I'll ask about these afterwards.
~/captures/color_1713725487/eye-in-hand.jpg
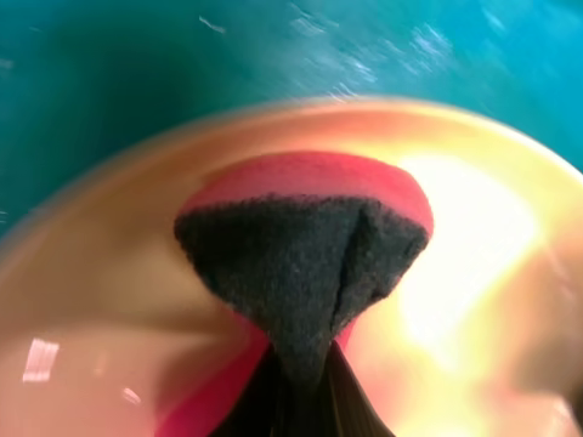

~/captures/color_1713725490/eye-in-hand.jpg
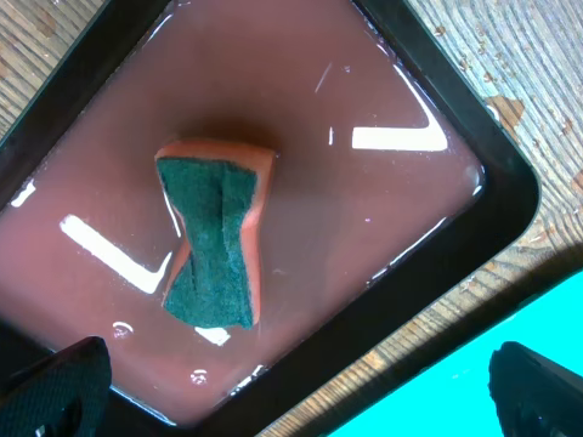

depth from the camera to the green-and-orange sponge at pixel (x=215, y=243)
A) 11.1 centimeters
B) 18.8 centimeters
B
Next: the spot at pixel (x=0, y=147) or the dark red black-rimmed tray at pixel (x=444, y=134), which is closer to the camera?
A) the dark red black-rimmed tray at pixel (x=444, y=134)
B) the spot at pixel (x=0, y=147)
B
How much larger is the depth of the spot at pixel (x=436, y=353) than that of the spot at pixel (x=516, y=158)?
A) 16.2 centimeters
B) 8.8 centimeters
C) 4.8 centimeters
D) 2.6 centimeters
B
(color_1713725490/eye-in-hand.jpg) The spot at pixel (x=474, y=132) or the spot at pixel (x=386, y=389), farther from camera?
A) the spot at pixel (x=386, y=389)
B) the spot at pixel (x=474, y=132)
A
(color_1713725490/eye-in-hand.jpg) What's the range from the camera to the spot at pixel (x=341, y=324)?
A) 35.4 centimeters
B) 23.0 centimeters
B
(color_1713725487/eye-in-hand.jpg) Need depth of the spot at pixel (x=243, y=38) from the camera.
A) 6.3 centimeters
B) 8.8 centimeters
B
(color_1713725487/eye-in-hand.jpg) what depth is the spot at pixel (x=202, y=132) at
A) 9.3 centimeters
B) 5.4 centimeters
A
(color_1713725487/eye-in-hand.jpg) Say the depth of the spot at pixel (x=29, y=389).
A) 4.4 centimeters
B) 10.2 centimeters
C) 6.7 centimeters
B
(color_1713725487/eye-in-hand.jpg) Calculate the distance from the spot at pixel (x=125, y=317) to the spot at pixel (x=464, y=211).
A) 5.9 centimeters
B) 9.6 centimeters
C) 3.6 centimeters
B
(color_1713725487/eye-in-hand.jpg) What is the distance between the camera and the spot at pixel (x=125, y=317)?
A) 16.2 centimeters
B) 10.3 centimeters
B
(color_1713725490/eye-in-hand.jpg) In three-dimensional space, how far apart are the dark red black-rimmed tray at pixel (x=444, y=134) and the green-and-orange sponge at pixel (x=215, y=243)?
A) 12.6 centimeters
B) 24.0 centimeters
A
